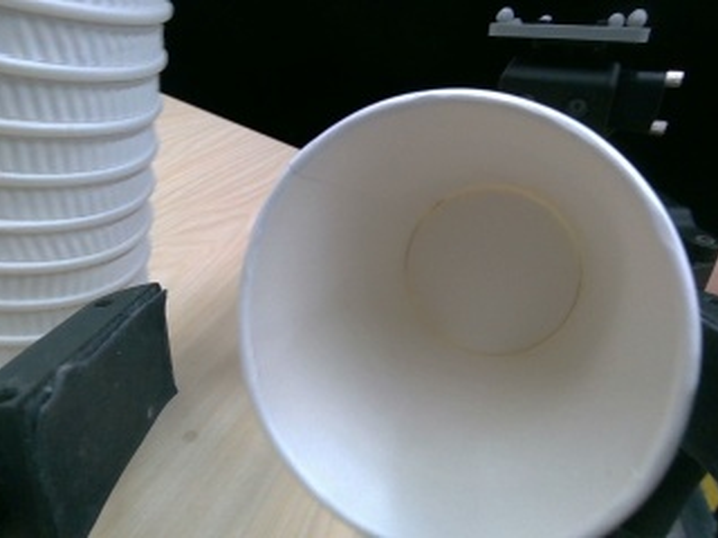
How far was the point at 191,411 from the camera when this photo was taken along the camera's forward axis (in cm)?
23.0

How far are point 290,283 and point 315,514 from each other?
0.485 ft

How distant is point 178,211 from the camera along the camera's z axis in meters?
0.375

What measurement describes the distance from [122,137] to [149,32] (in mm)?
31

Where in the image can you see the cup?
[472, 326]

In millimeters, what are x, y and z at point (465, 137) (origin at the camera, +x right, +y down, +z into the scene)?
(20, -25, 93)

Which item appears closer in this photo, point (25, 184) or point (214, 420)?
point (25, 184)

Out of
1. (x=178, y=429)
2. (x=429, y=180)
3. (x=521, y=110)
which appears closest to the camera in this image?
(x=521, y=110)

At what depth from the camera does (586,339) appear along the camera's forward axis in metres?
0.110

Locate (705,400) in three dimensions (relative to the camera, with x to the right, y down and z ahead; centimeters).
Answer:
(4.7, 1.8, 6.7)

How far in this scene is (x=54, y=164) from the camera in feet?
0.437

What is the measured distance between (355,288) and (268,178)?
38.5cm

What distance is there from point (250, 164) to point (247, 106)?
21.65 inches

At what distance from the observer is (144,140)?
15.6 centimetres

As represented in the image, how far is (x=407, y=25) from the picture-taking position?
84.0 centimetres

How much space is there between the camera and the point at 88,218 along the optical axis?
0.148 metres

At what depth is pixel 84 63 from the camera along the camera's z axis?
12.4cm

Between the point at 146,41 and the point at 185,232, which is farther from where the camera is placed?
the point at 185,232
